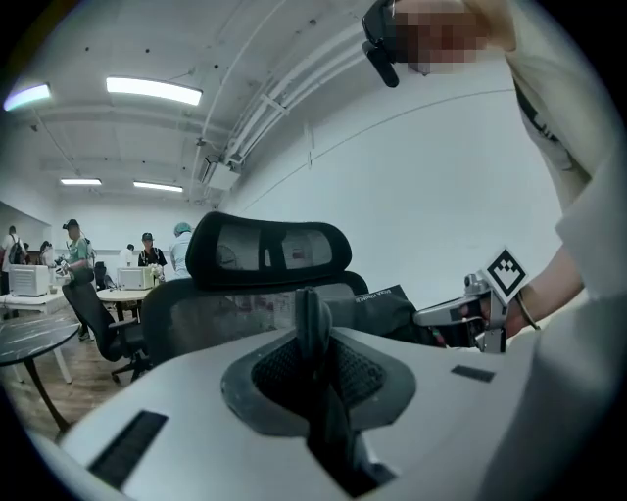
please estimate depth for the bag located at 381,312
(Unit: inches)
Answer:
9.5 in.
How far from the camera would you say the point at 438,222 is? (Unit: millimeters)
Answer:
794 mm.
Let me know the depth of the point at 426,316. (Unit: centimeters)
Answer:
19.2 cm.
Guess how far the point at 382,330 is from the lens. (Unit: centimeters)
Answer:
23.0 cm.
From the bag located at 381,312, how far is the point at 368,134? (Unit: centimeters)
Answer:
148.5 cm.
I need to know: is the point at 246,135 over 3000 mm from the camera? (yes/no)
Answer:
No.
